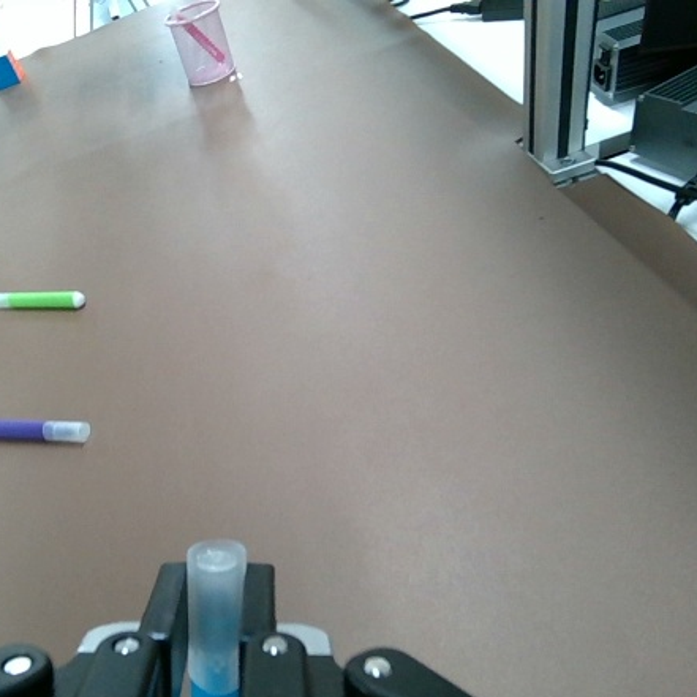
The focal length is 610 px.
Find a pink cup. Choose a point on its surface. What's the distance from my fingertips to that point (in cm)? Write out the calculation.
Where the fingertips would meet: pixel (221, 604), depth ~ 16.4 cm
Pink cup: pixel (196, 24), depth ~ 90.0 cm
Forward = object depth - fingertip depth = 90.0 - 16.4 = 73.6 cm
Right of the fingertips ~ -8.5 cm
Down from the fingertips ~ -58.9 cm
Total distance = sqrt(forward**2 + right**2 + down**2) = sqrt(73.6**2 + (-8.5)**2 + (-58.9)**2) = 94.6 cm
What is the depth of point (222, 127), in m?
0.832
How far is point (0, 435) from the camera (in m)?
0.503
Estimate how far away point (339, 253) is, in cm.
55.2
